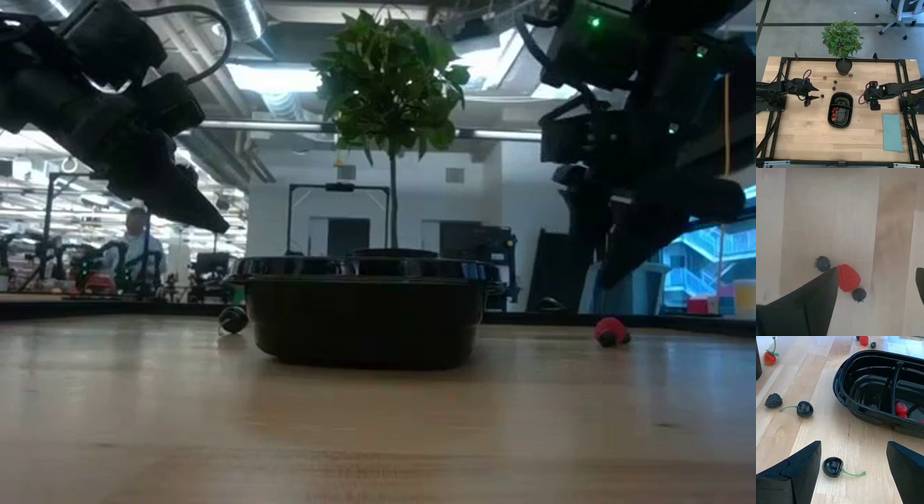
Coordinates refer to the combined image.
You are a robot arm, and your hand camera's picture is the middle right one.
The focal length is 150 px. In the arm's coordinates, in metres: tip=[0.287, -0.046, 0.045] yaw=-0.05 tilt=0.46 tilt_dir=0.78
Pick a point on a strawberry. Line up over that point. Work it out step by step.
Strawberry: pixel (849, 278)
Spot straight below the gripper: (855, 269)
Offset right in the image: about -0.009 m
Offset up in the image: about -0.008 m
Image right, in the arm's axes = (cos(yaw), sin(yaw)) = (cos(-0.05), sin(-0.05)) = (0.999, -0.050)
Image up, in the arm's axes = (-sin(yaw), cos(yaw)) = (0.050, 0.999)
Move = offset right * image right + offset up * image up = -0.009 * (0.999, -0.050) + (-0.008) * (0.050, 0.999) = (-0.009, -0.008) m
Goal = tip + move = (0.287, -0.046) + (-0.009, -0.008) = (0.278, -0.054) m
Distance to move = sqrt((-0.009)^2 + (-0.008)^2) = 0.012 m
Lined up to begin with (within 0.02 m)? 0.012 < 0.02, so yes
